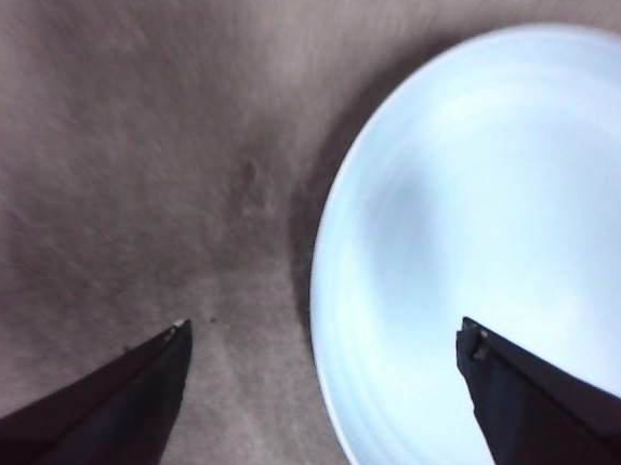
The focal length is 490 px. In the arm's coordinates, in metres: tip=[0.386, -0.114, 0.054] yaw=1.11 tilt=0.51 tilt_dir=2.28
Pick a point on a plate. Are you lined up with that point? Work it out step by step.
Plate: at (496, 197)
Where the gripper would land: (298, 325)
Error right in the image ≈ 0.080 m
Error up in the image ≈ 0.049 m
Image right, in the arm's axes = (cos(yaw), sin(yaw)) = (cos(1.11), sin(1.11)) = (0.445, 0.896)
Image up, in the arm's axes = (-sin(yaw), cos(yaw)) = (-0.896, 0.445)
Move = error right × image right + error up × image up = 0.080 × (0.445, 0.896) + 0.049 × (-0.896, 0.445) = (-0.008, 0.093) m
Goal = tip + move = (0.386, -0.114) + (-0.008, 0.093) = (0.378, -0.021) m
Distance to move = √((-0.008)² + 0.093²) = 0.093 m
Lined up (within 0.02 m)? 0.093 ≥ 0.02, so no
